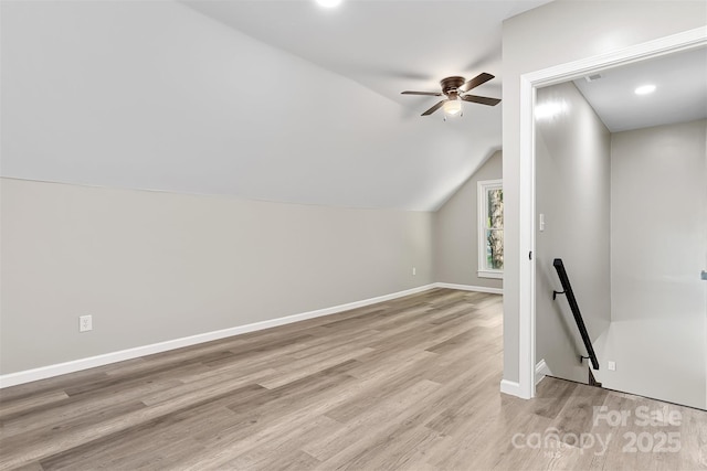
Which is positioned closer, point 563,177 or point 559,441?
point 559,441

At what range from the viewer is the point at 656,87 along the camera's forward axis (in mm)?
3707

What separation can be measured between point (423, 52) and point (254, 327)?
333cm

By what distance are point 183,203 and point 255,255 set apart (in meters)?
0.98

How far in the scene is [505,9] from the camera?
2.40 m

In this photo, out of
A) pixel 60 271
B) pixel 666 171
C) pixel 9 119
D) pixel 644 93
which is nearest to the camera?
pixel 9 119

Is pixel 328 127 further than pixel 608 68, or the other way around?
pixel 328 127

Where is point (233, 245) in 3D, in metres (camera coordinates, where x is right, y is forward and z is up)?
(-1.33, 3.95, -0.11)

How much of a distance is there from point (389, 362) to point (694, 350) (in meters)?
4.46

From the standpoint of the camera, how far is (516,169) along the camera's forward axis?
2408mm

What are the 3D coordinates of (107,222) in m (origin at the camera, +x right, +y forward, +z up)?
(-2.14, 3.10, 0.12)

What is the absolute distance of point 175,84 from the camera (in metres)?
2.71

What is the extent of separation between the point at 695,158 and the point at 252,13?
19.2 ft

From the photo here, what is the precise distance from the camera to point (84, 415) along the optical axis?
86.5 inches

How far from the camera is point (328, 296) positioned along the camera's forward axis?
5012 mm

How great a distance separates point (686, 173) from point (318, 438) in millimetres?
5930

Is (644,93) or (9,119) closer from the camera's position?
(9,119)

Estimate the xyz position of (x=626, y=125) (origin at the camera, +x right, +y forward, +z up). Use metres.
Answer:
(3.88, 5.04, 1.57)

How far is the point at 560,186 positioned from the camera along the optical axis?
3170mm

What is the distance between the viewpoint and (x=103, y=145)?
9.22 ft

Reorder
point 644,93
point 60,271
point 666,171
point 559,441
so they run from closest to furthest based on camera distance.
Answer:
point 559,441 → point 60,271 → point 644,93 → point 666,171

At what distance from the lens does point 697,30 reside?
6.00 feet

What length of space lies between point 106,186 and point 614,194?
21.6ft
